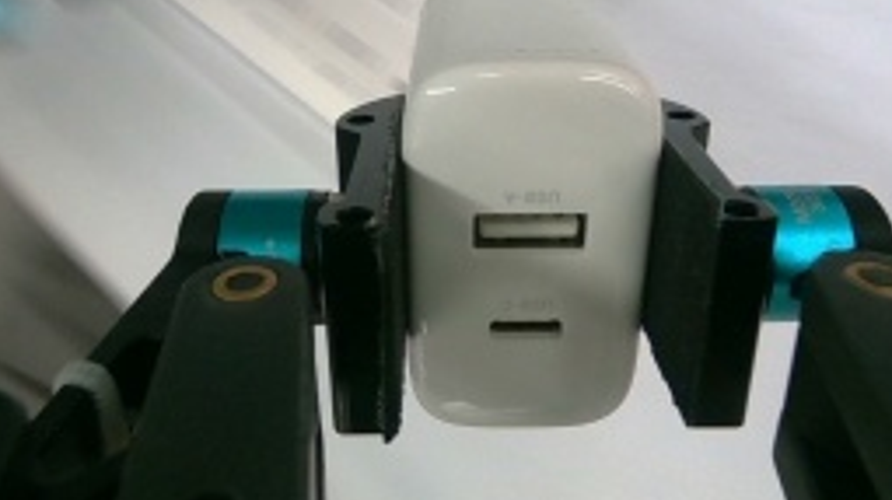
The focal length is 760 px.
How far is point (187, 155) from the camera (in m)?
0.36
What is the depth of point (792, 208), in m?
0.09
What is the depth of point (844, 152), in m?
0.28
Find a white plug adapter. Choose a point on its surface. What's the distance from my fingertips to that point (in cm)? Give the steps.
Where the fingertips would meet: pixel (499, 204), depth ≈ 11.2 cm
White plug adapter: pixel (529, 141), depth ≈ 9.4 cm
Ahead = object depth - fingertip depth = 9.4 - 11.2 = -1.8 cm
Right of the fingertips ≈ 0.2 cm
Down from the fingertips ≈ -0.9 cm
Total distance = sqrt(ahead^2 + right^2 + down^2) = sqrt((-1.8)^2 + 0.2^2 + (-0.9)^2) = 2.0 cm
